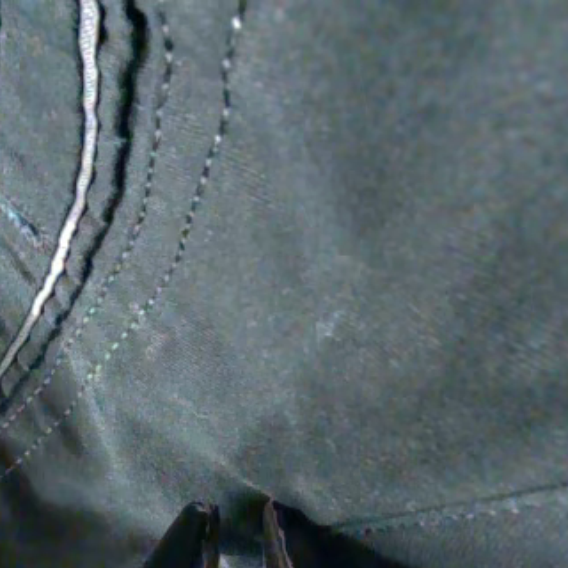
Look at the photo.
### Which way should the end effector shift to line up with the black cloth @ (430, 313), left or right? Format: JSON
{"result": "right"}

